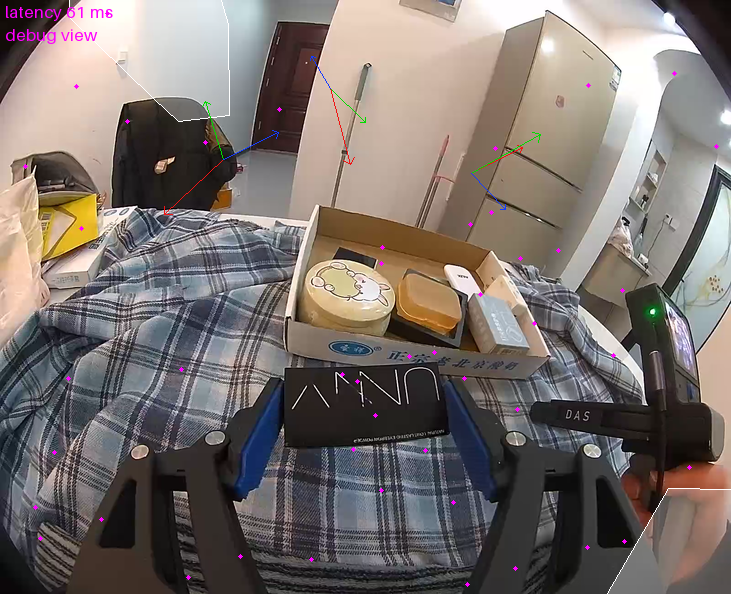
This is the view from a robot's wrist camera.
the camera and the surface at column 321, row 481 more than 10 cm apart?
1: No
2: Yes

2

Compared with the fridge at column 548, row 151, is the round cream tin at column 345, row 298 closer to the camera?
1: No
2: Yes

2

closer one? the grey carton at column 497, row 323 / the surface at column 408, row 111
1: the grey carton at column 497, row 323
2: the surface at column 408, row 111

1

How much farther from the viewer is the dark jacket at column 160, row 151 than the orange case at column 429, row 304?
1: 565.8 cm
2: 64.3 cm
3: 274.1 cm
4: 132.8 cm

2

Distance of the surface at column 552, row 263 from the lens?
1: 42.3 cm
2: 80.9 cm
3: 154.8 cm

3

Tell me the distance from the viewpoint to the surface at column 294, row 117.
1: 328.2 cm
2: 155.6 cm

1

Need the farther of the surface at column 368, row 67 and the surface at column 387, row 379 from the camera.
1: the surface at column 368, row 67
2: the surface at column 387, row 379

1

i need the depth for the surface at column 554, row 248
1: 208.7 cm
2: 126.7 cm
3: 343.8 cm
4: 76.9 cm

2

